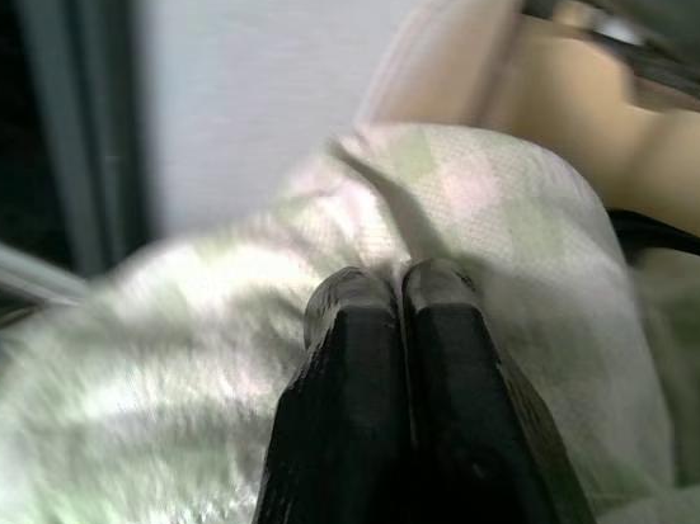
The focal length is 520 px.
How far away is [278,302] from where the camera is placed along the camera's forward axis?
103mm

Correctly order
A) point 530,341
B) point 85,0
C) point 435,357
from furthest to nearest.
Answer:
point 85,0 > point 530,341 > point 435,357

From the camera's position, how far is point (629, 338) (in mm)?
91

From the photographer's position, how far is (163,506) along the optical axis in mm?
76

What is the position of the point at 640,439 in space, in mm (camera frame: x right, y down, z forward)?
(46, 28, 82)

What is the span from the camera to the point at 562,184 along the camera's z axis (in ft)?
0.365

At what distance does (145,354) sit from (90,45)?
488 mm

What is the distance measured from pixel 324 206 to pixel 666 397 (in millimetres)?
83

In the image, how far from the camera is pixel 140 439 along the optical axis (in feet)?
0.282

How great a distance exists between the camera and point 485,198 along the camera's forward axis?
0.110 meters

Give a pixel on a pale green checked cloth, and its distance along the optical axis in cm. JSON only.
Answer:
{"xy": [475, 194], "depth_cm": 11.1}

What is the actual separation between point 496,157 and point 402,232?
0.085 ft

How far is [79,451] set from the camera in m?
0.086

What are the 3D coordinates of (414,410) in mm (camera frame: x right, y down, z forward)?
(8, 19, 66)

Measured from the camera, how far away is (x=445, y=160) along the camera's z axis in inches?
4.47

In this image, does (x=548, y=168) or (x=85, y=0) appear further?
(x=85, y=0)

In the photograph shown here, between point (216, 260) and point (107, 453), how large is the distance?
0.150ft

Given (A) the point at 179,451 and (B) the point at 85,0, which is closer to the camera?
(A) the point at 179,451
